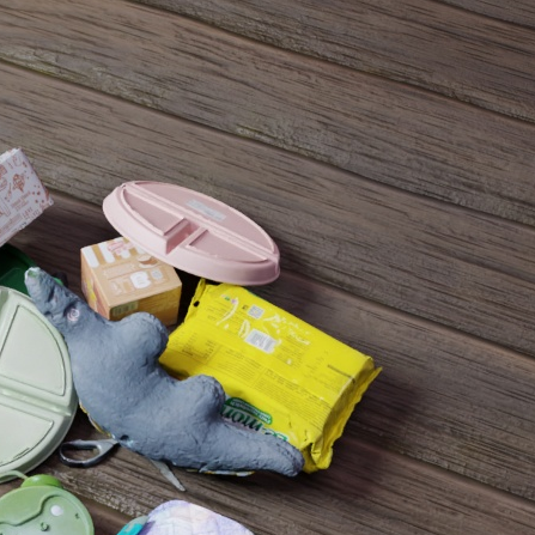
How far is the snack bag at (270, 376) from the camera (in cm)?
123.7
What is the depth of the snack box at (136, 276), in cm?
131.4
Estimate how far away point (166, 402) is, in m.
1.135
